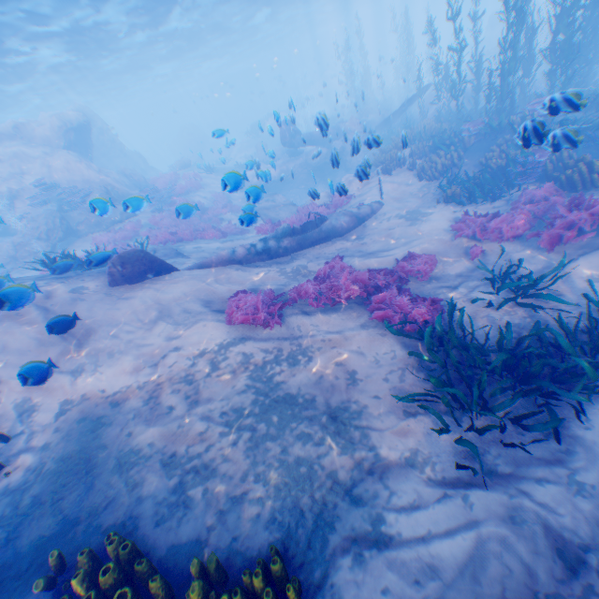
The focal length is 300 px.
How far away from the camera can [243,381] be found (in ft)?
19.6

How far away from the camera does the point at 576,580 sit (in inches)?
121

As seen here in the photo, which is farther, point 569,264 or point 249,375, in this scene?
point 569,264

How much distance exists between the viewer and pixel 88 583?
3355mm

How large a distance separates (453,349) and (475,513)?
9.37ft

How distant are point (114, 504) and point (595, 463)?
6.83 metres

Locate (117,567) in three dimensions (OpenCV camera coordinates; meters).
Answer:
(-2.02, 2.98, 3.33)

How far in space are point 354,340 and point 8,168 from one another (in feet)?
82.5

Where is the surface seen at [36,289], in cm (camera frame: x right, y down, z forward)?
(-527, -20, 600)

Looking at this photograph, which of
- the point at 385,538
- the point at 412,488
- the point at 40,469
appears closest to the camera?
the point at 385,538

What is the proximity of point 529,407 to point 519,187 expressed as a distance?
8.85 metres

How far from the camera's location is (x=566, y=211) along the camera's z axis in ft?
23.1

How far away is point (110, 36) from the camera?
2386 cm

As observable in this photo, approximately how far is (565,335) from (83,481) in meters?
8.37

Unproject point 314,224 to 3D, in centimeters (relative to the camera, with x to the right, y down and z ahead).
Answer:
(56, -289, 1147)

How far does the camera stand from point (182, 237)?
1391 cm

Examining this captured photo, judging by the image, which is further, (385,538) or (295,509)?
(295,509)

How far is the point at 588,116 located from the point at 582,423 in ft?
42.3

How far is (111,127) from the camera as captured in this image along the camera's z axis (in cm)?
3045

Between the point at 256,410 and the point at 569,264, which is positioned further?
the point at 569,264

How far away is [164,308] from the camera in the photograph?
310 inches

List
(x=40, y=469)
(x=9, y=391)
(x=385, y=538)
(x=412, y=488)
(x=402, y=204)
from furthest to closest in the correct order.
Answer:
(x=402, y=204), (x=9, y=391), (x=40, y=469), (x=412, y=488), (x=385, y=538)

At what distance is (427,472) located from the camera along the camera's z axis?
14.2 ft
